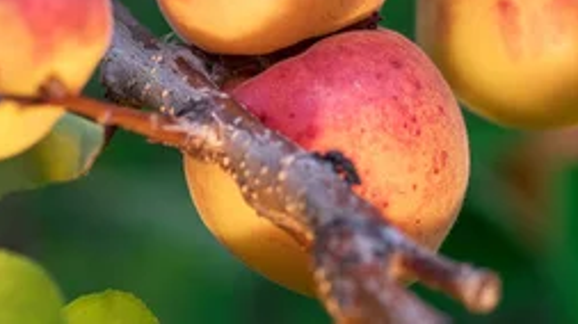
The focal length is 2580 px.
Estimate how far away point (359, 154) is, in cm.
41.7
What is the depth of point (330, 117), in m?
0.419
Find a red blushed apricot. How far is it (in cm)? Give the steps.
Pixel: (352, 124)
Opposite edges: (204, 222), (448, 90)
Apparent span = √((448 − 204)² + (222 − 90)²) = 277 px
Actual span ≈ 4.6 cm
Depth = focal length × actual span / apparent span = 2580 × 4.6 / 277 = 42.8 cm
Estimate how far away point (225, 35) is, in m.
0.435
